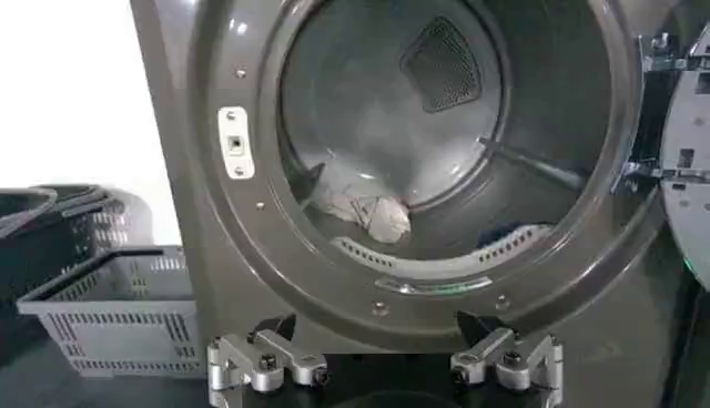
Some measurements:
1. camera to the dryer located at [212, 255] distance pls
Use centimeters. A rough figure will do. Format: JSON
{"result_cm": 4}
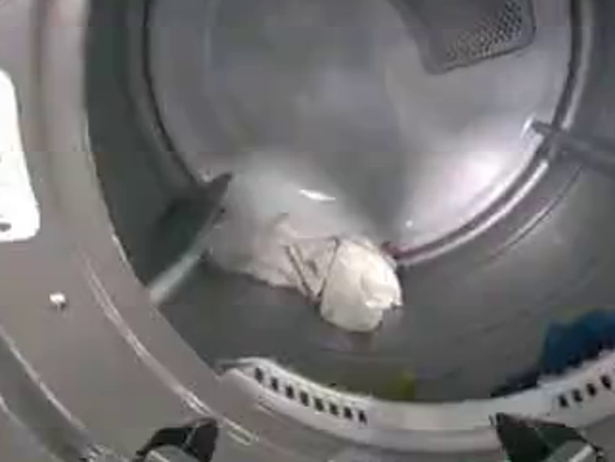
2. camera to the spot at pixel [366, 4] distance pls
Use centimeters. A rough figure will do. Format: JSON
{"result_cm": 8}
